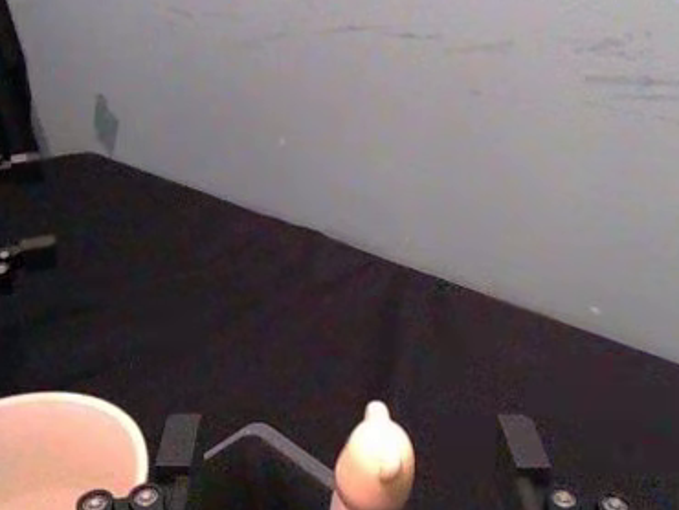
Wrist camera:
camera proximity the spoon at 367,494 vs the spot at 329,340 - The spoon at 367,494.
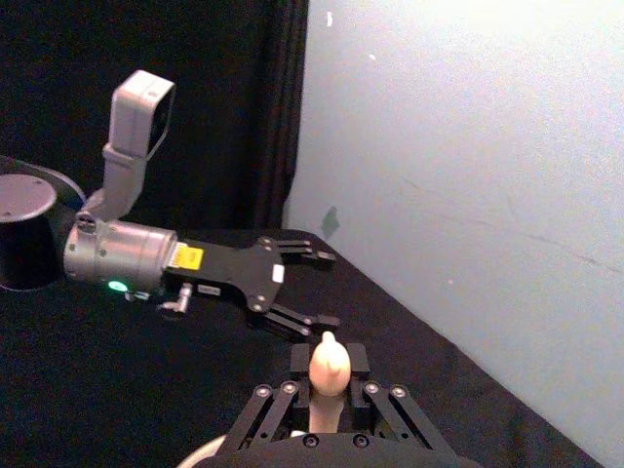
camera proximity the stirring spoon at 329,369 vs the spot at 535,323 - The stirring spoon at 329,369.
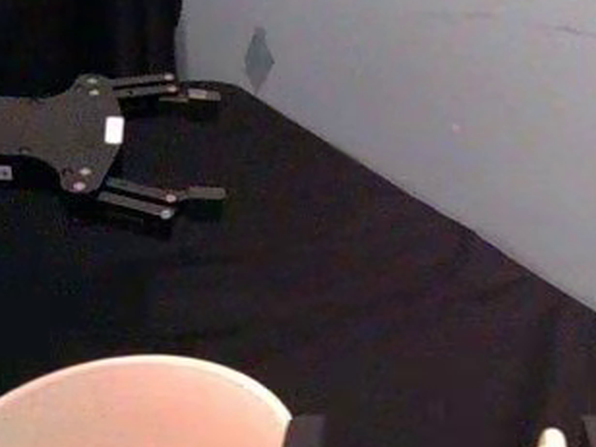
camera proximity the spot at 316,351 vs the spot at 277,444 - The spot at 277,444.
